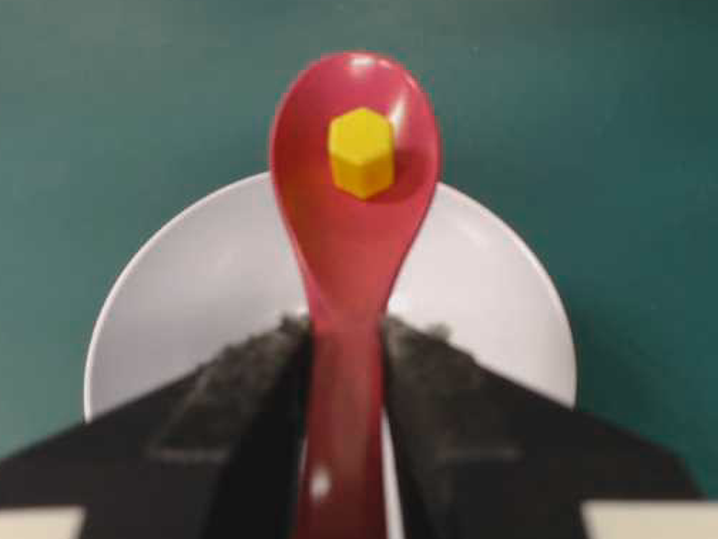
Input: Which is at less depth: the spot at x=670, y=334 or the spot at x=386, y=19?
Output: the spot at x=670, y=334
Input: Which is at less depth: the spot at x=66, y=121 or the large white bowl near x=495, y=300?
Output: the large white bowl near x=495, y=300
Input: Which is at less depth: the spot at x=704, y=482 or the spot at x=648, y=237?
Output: the spot at x=704, y=482
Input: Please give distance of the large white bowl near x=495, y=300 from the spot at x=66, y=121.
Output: 235 mm
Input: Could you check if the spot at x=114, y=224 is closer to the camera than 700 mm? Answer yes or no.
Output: yes
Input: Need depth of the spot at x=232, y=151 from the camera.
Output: 426 mm
